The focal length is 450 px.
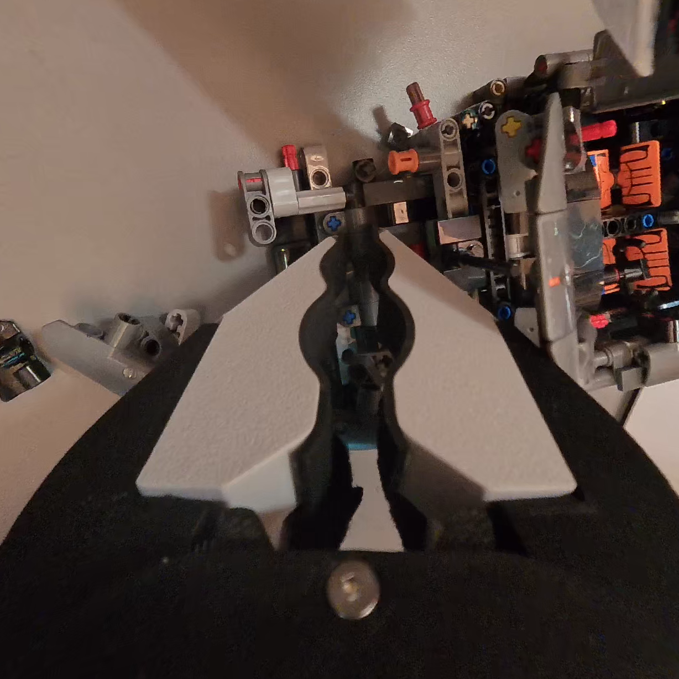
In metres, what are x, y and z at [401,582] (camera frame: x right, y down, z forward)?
(0.007, 0.026, 0.054)

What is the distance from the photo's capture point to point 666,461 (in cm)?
23.2

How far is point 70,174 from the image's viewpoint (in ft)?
0.441

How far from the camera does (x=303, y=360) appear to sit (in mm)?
87

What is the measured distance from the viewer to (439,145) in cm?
13.5

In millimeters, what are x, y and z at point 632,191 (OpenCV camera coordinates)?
(113, -59, 160)

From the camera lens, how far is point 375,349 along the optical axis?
15.6 centimetres

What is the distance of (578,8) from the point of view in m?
0.166

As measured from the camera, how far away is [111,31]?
0.418 feet

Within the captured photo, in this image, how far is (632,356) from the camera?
16.3 centimetres

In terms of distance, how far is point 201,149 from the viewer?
0.142 m

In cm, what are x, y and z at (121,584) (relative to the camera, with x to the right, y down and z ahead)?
(-2.4, 2.6, 5.5)
